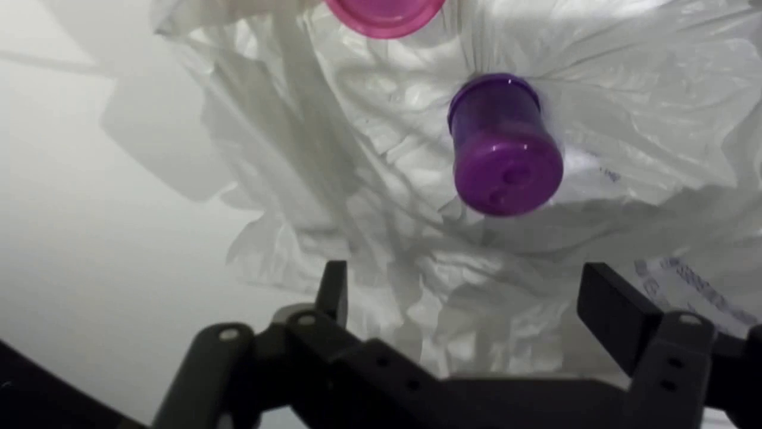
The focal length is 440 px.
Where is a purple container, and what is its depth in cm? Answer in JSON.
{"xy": [506, 148], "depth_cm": 17.8}
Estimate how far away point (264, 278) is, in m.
0.232
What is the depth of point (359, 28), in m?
0.171
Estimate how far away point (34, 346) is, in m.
0.521
